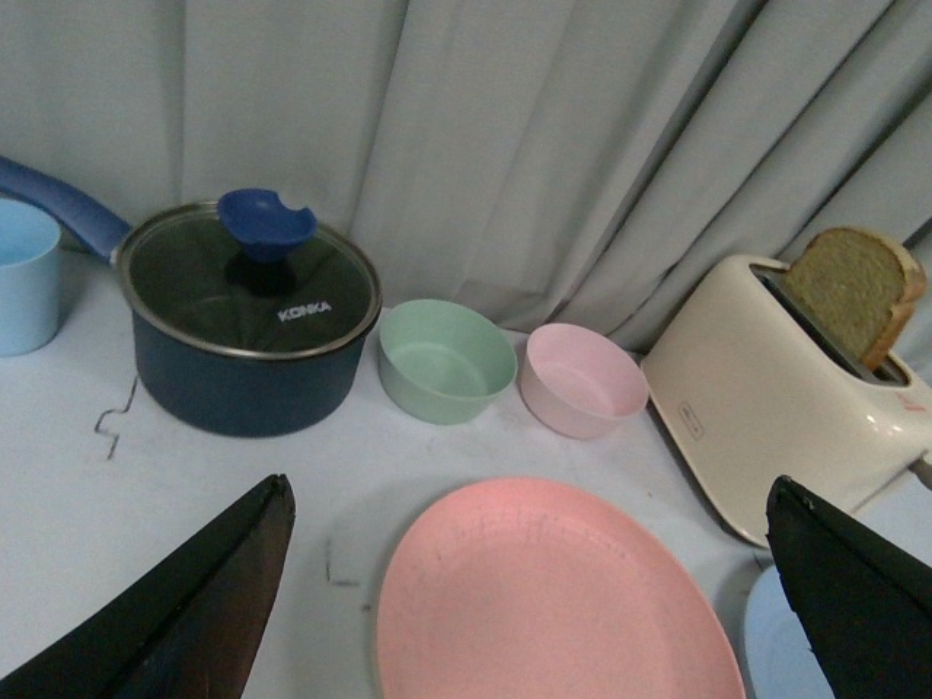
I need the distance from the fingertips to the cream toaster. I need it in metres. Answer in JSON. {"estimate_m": 0.415}
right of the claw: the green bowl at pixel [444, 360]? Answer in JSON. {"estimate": false}
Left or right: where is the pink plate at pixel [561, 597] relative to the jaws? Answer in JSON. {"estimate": "right"}
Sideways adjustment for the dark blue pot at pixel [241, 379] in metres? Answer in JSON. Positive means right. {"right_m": -0.145}
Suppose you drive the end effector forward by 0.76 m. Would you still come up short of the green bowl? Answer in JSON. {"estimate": false}
